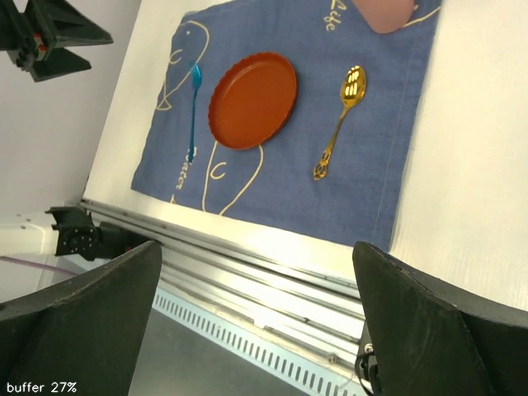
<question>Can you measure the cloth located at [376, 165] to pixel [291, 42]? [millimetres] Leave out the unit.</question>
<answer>268</answer>
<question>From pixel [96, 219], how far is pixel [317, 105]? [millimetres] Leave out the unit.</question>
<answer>582</answer>
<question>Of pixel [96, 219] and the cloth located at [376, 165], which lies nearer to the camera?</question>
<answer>cloth located at [376, 165]</answer>
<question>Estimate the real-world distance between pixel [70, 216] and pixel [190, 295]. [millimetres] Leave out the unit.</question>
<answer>259</answer>
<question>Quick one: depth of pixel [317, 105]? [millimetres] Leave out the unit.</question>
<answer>483</answer>
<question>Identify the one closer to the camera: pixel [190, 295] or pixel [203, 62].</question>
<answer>pixel [190, 295]</answer>
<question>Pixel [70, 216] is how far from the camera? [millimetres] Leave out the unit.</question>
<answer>574</answer>
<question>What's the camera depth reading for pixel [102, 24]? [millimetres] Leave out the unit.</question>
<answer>852</answer>
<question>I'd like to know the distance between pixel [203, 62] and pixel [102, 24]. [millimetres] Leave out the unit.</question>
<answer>413</answer>
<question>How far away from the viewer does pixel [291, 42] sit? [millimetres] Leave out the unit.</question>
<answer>536</answer>
